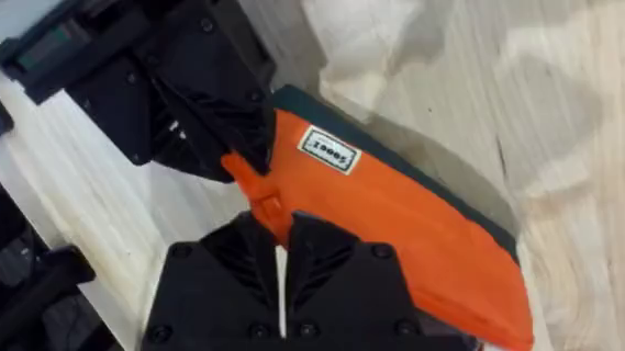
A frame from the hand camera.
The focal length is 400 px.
**Question:** Determine the distance from the white label at pixel <321, 144> to the floppy orange pouch at pixel <337, 179>. Tell me briefly.
**Answer:** My estimate is 2.5 centimetres.

**Question:** how long is the white label
Tell me briefly.
**Answer:** Somewhere around 3.7 centimetres.

**Question:** To pick up the white label, how wide is it across? Tell me briefly.
**Answer:** About 1.8 centimetres, judging by the image.

**Question:** How far off is the floppy orange pouch from whoever took this picture? Tell me briefly.
**Answer:** Maybe 24.4 centimetres.

